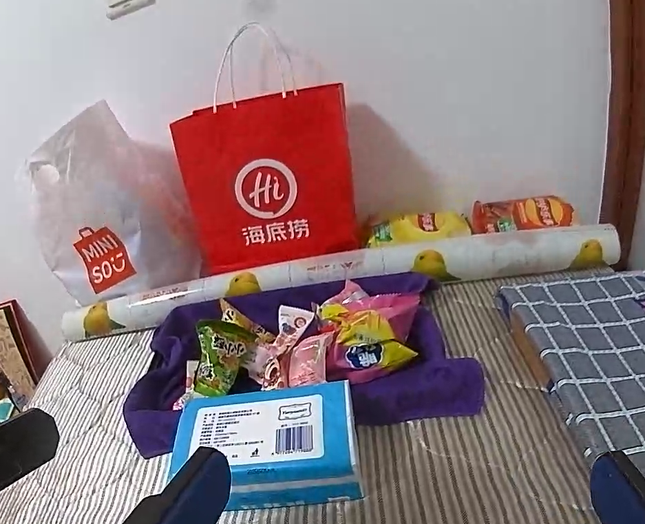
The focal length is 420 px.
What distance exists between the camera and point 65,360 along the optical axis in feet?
1.90

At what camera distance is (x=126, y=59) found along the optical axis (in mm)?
598

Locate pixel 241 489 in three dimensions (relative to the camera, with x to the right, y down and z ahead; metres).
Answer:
(-0.072, 0.176, 0.299)

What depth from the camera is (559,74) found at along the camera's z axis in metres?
0.58

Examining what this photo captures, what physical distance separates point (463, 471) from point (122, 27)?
0.78m

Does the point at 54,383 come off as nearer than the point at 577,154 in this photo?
Yes

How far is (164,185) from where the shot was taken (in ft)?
2.08

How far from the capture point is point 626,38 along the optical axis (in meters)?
0.51

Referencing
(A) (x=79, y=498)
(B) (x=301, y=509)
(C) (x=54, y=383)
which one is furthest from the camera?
(C) (x=54, y=383)

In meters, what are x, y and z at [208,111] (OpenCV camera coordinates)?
(-0.159, -0.202, 0.532)

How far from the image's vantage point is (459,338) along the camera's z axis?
0.47 meters

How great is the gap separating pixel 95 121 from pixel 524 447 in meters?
0.64

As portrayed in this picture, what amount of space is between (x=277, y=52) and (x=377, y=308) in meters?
0.43

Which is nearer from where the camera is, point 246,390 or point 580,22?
point 246,390

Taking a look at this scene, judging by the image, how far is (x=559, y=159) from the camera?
65.0 centimetres

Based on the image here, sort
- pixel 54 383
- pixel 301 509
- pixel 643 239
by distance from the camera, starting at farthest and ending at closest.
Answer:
1. pixel 643 239
2. pixel 54 383
3. pixel 301 509

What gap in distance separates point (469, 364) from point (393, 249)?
0.726 ft

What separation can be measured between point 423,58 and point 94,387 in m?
0.67

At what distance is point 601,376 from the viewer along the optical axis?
13.01 inches

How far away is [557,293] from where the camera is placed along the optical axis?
45.4 cm

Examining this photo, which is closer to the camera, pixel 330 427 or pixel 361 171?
pixel 330 427

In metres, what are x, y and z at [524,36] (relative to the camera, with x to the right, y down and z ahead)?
(0.297, -0.381, 0.562)

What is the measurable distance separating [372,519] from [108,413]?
1.164 feet
